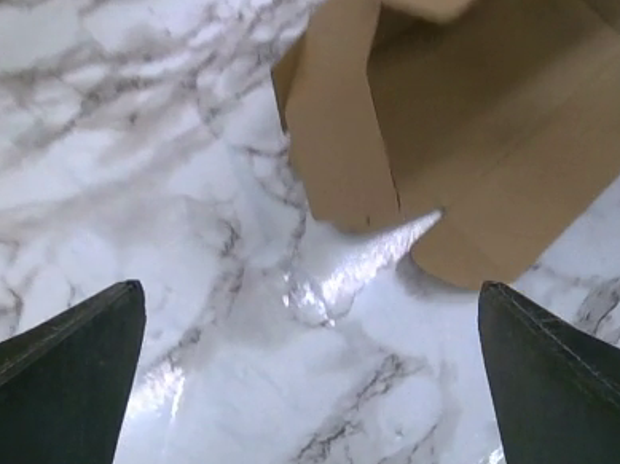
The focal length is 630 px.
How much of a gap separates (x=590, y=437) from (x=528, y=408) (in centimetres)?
2.8

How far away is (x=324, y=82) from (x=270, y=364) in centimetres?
13.2

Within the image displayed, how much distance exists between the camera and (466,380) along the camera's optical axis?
0.297 metres

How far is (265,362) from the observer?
0.291 meters

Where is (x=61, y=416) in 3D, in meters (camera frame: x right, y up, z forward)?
(-0.042, -0.032, 0.109)

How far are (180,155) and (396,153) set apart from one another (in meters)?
0.112

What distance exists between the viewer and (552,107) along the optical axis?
34.6 centimetres

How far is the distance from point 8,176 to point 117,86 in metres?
0.070

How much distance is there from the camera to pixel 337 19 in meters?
0.218

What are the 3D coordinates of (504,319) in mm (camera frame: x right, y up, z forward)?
(41, -18, 130)

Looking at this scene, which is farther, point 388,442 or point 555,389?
point 388,442

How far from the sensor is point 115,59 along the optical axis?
1.092 ft

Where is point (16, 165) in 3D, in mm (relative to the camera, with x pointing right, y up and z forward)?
(-144, 33, 310)

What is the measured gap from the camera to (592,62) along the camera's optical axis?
14.07 inches

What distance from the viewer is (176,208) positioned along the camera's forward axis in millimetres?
311

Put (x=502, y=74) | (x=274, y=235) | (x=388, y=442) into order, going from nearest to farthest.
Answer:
1. (x=388, y=442)
2. (x=274, y=235)
3. (x=502, y=74)

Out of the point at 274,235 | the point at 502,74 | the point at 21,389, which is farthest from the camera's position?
the point at 502,74

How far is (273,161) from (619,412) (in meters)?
0.259

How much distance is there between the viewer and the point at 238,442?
27.9 centimetres

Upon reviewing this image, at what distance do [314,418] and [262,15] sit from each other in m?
0.219

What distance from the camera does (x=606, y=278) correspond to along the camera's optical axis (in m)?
0.320

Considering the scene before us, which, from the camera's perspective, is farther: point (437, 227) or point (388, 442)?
point (437, 227)

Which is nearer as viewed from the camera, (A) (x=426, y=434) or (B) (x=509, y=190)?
(A) (x=426, y=434)
